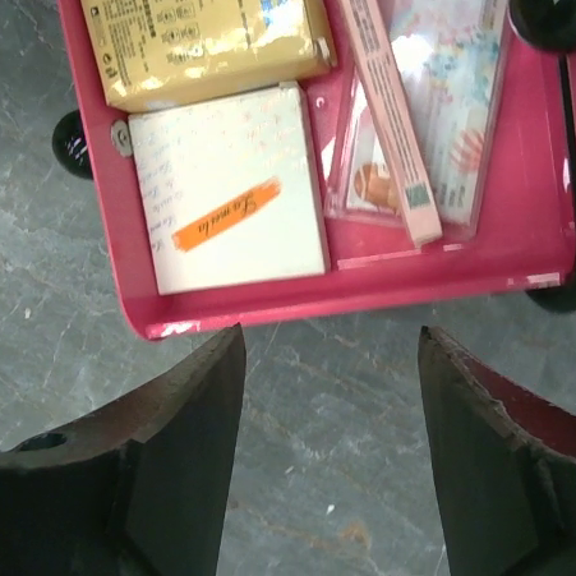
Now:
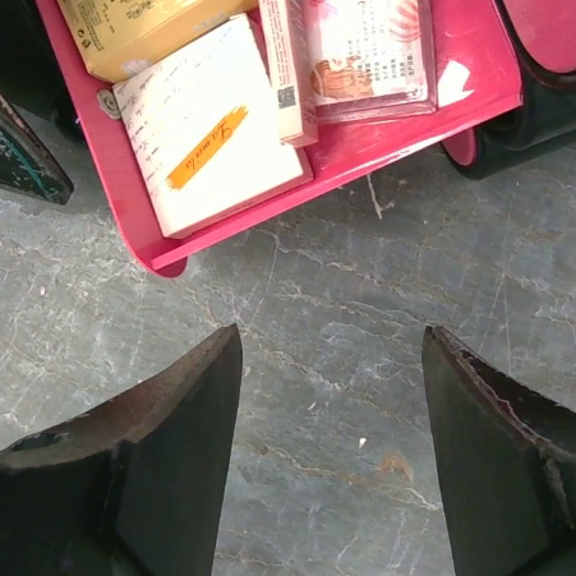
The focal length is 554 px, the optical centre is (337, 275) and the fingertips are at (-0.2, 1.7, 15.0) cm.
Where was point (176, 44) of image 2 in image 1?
[213, 93]
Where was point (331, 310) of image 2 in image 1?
[325, 382]
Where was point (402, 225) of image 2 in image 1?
[411, 311]
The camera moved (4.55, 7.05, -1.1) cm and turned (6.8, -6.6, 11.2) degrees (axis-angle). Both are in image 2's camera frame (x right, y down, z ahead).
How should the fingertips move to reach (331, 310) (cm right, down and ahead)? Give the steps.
In image 1: (325, 382)
Lens distortion: small
Corrected for the turn = (325, 382) rotated by (-6.8, 6.6, -11.2) degrees = (418, 447)
Parallax in y = 447 - 310 = 137 px
Pixels from centre = 447 - 275 = 172 px
Depth = (focal length × move down - pixels from centre × move ahead) / parallax = (554 × 7.05 - 172 × (-1.1)) / 137 = (3905.7 - (-189.2)) / 137 = 4094.9 / 137 = 29.9 cm
Right of the camera = (x - centre x) × depth / focal length = (331 - 337) × 29.9 / 554 = -0.3 cm
Down from the camera = (y - centre y) × depth / focal length = (310 - 275) × 29.9 / 554 = 1.9 cm
From the fingertips = (right, down, depth) - fingertips = (-0.3, 1.9, 29.9) - (-0.2, 1.7, 15.0) = (-0.1, 0.2, 14.9) cm
Between the fingers? no
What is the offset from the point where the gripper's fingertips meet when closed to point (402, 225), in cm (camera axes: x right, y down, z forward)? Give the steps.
In image 1: (411, 311)
Lens distortion: small
Corrected for the turn = (411, 311) rotated by (-6.8, 6.6, -11.2) degrees = (491, 357)
Parallax in y = 357 - 225 = 132 px
Pixels from centre = 357 - 275 = 82 px
Depth = (focal length × move down - pixels from centre × move ahead) / parallax = (554 × 7.05 - 82 × (-1.1)) / 132 = (3905.7 - (-90.2)) / 132 = 3995.9 / 132 = 30.3 cm
Right of the camera = (x - centre x) × depth / focal length = (402 - 337) × 30.3 / 554 = 3.6 cm
Down from the camera = (y - centre y) × depth / focal length = (225 - 275) × 30.3 / 554 = -2.7 cm
From the fingertips = (right, down, depth) - fingertips = (3.6, -2.7, 30.3) - (-0.2, 1.7, 15.0) = (3.8, -4.4, 15.3) cm
Between the fingers? no
